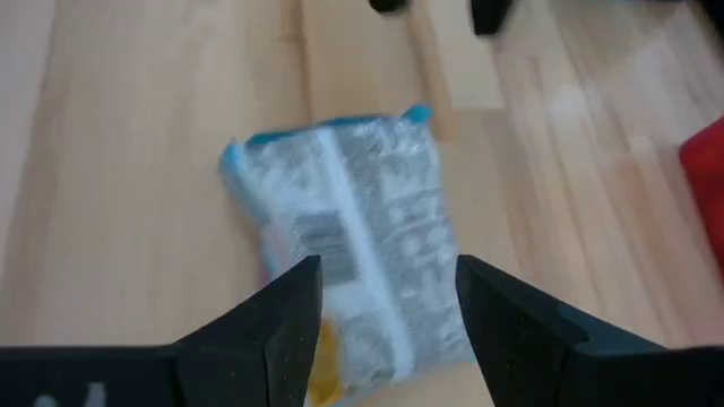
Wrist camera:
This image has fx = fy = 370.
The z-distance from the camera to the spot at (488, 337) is 8.7cm.
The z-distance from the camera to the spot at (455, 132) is 23.5cm.
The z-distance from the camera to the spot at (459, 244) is 20.8cm.
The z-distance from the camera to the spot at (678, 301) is 22.9cm.
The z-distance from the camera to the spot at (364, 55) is 24.0cm.
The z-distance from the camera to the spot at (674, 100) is 29.6cm.
